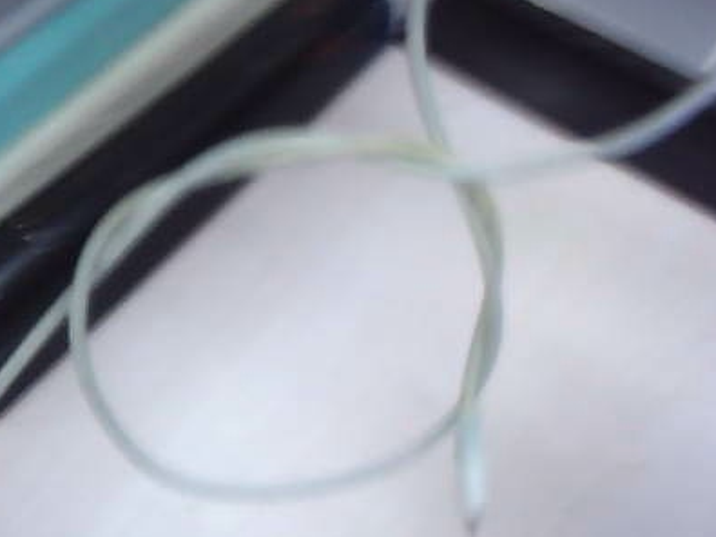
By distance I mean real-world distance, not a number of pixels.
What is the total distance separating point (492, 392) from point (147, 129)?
183 mm

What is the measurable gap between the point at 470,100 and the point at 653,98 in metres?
0.098

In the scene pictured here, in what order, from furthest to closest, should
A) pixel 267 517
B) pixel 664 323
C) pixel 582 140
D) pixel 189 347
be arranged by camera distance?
pixel 582 140 > pixel 664 323 > pixel 189 347 > pixel 267 517

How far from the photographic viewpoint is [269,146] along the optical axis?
0.393 metres

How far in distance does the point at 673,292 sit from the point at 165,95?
0.247m

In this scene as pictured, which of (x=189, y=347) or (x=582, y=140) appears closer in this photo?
(x=189, y=347)

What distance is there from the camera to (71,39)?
305mm

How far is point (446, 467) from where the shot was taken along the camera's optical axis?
329 millimetres

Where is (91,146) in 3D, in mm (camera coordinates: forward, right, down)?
(332, -108, -50)

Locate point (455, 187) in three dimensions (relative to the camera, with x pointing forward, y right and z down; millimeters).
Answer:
(410, 48, -39)

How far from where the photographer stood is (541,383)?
0.356m

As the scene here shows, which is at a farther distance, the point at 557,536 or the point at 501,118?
the point at 501,118

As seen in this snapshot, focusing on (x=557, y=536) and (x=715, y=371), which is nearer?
(x=557, y=536)

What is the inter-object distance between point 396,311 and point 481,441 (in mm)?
69

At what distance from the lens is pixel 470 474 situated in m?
0.325

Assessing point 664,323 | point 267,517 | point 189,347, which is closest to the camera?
point 267,517

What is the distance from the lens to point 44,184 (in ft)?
1.046

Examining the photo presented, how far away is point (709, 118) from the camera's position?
0.446 metres

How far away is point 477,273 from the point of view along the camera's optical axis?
38.4 cm

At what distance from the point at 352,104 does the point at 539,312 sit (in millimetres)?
146

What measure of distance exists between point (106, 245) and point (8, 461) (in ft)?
0.302

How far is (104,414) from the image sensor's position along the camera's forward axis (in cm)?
31.7

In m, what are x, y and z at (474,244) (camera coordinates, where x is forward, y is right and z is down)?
(0.393, 0.055, -0.011)
